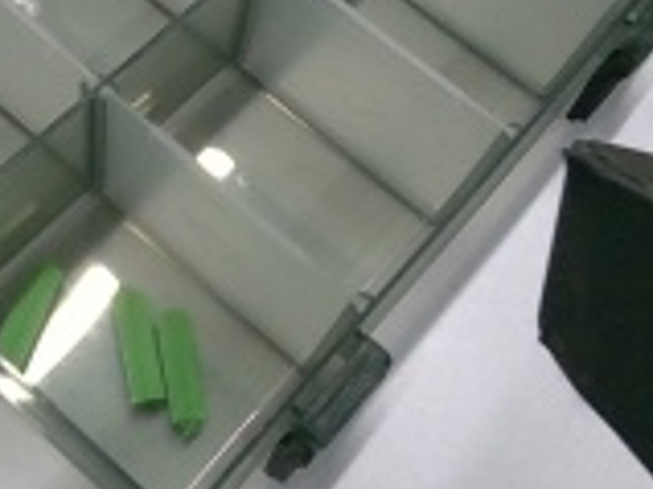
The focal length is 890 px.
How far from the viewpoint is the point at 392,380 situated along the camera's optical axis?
19.5 centimetres

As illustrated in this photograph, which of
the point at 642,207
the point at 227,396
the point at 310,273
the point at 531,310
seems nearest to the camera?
the point at 642,207

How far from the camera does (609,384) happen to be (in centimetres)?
10.5

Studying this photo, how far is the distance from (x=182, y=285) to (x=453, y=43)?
0.322 feet

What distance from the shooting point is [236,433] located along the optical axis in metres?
0.181

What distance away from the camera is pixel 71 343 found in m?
0.180

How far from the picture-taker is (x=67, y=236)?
19.0 cm

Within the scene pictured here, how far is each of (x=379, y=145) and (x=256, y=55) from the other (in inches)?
1.42

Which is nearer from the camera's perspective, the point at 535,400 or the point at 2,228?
the point at 2,228

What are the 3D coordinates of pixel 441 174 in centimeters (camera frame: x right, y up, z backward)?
(2.4, 1.5, -19.8)

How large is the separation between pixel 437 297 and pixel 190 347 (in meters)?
0.058

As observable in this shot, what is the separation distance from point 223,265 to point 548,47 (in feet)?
0.323

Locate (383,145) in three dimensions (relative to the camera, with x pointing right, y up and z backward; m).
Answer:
(0.012, 0.022, -0.204)

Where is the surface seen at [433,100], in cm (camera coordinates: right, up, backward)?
(2.0, 2.8, -18.3)

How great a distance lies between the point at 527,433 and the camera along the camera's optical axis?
0.198 m

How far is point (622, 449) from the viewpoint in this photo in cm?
20.1

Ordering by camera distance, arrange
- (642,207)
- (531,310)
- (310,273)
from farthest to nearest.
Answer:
(531,310)
(310,273)
(642,207)

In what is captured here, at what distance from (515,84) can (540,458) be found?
0.311 feet

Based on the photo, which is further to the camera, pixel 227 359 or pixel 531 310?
pixel 531 310

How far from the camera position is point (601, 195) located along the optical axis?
0.340 feet

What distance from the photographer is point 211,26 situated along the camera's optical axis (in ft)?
0.616

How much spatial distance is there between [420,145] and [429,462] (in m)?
0.067
